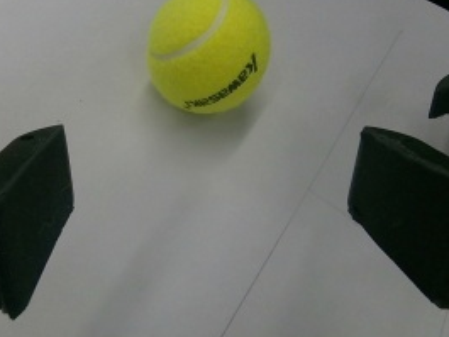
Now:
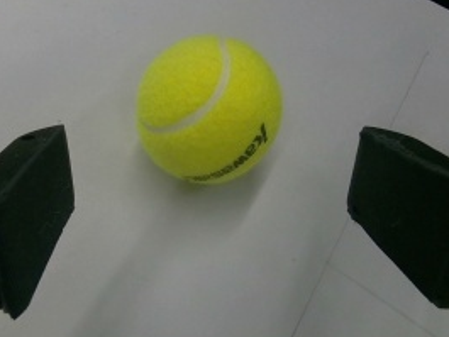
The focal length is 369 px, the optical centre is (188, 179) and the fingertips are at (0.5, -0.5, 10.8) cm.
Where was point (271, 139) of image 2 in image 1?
[261, 72]
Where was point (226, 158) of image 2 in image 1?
[222, 79]
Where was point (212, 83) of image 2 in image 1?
[212, 15]
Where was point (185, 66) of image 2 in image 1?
[190, 2]
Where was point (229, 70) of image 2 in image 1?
[226, 6]
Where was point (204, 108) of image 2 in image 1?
[205, 34]
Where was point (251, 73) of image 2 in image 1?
[244, 10]
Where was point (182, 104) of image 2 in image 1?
[187, 31]
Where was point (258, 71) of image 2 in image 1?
[250, 10]
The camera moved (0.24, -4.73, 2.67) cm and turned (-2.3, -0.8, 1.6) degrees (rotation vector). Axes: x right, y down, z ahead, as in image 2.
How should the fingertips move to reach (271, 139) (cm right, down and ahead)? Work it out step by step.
In image 1: (261, 72)
Lens distortion: small
With the camera's turn undone = (261, 72) rotated by (2.3, 0.8, -1.6) degrees = (264, 53)
Shift in y = 53 - 139 = -86 px
Pixels from centre = 53 - 179 = -126 px
Depth = (focal length * move down - pixels from centre * move ahead) / shift = (369 * (-4.73) - (-126) * 2.67) / (-86) = (-1745.37 - (-336.42)) / (-86) = -1408.95 / (-86) = 16.4 cm
Right of the camera = (x - centre x) * depth / focal length = (271 - 188) * 16.4 / 369 = 3.7 cm
Down from the camera = (y - centre y) * depth / focal length = (139 - 179) * 16.4 / 369 = -1.8 cm
Offset = (right, down, depth) - fingertips = (3.7, -1.8, 16.4) - (0.5, -0.5, 10.8) = (3.2, -1.3, 5.6) cm
Would the fingertips close on that exact spot? no
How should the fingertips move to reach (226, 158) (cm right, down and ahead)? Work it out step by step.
In image 1: (222, 79)
Lens distortion: small
With the camera's turn undone = (222, 79) rotated by (2.3, 0.8, -1.6) degrees = (225, 62)
Shift in y = 62 - 158 = -96 px
Pixels from centre = 62 - 179 = -117 px
Depth = (focal length * move down - pixels from centre * move ahead) / shift = (369 * (-4.73) - (-117) * 2.67) / (-96) = (-1745.37 - (-312.39)) / (-96) = -1432.98 / (-96) = 14.9 cm
Right of the camera = (x - centre x) * depth / focal length = (226 - 188) * 14.9 / 369 = 1.5 cm
Down from the camera = (y - centre y) * depth / focal length = (158 - 179) * 14.9 / 369 = -0.8 cm
Offset = (right, down, depth) - fingertips = (1.5, -0.8, 14.9) - (0.5, -0.5, 10.8) = (1.0, -0.3, 4.1) cm
Would the fingertips close on that exact spot? no
